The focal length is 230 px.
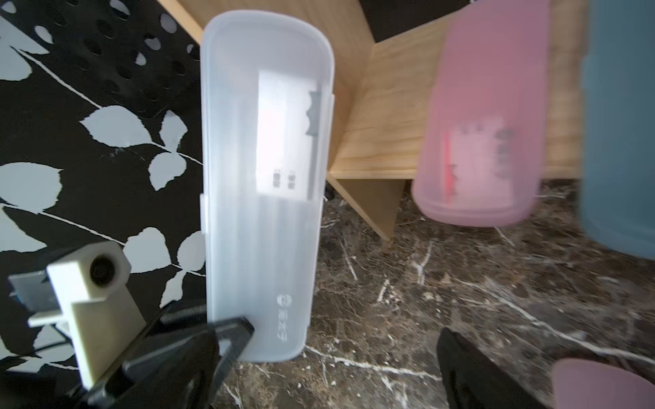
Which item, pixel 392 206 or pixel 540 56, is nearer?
pixel 540 56

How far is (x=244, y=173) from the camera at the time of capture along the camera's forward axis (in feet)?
0.457

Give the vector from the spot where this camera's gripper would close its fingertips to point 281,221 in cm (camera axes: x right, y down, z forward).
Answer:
(-2.8, -4.4, 5.4)

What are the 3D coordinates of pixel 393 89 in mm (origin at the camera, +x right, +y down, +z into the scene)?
(79, -128, 260)

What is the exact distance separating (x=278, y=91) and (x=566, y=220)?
390 mm

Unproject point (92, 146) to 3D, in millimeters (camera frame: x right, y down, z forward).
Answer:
(-441, -114, 436)

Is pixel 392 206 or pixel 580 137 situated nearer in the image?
pixel 580 137

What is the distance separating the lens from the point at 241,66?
128 mm

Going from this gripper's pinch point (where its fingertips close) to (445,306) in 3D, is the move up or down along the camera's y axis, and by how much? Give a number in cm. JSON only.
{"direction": "down", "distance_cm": 7.9}

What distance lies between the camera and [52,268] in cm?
13.3

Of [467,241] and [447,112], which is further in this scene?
[467,241]

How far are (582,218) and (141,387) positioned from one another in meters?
0.205

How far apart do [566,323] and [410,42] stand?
0.356 meters

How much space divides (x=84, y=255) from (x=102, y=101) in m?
0.463

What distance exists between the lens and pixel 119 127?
46.3cm

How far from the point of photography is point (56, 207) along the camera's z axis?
0.410 metres

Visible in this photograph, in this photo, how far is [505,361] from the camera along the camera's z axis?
0.276 m

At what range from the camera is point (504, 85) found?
0.171 meters

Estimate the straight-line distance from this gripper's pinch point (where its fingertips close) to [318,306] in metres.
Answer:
0.370

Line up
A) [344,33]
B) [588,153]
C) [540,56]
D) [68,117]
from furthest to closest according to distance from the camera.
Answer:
[68,117]
[344,33]
[540,56]
[588,153]

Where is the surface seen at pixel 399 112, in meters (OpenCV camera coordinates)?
(0.079, -0.095, 0.241)

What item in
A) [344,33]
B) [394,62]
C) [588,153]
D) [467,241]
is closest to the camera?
[588,153]

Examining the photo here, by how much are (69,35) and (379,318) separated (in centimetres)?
63.2

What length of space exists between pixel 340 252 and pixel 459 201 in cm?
33.1

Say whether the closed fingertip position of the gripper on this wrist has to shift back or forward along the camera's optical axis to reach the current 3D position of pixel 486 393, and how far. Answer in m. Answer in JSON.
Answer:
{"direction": "back", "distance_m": 0.028}

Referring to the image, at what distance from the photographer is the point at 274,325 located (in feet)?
0.531

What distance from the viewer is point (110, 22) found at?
336 mm
